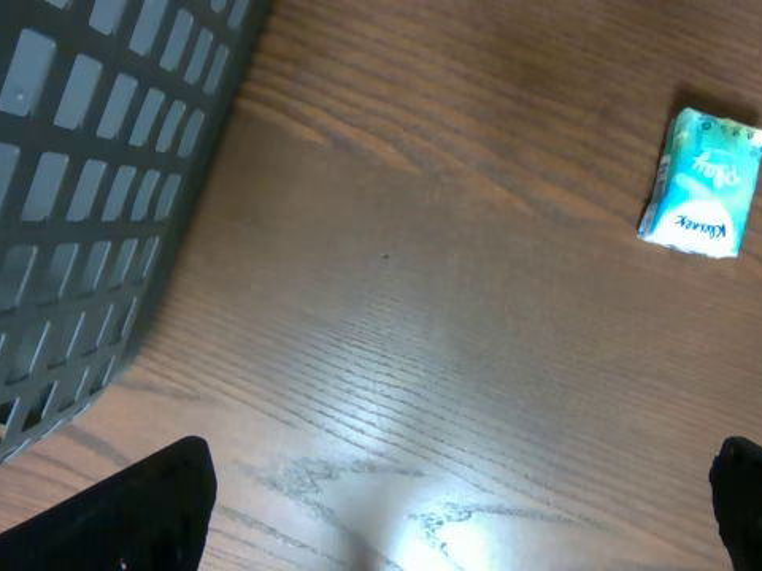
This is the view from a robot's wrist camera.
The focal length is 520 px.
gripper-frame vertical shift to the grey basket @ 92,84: Up: 5.7cm.
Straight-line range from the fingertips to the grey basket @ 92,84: 18.9cm.
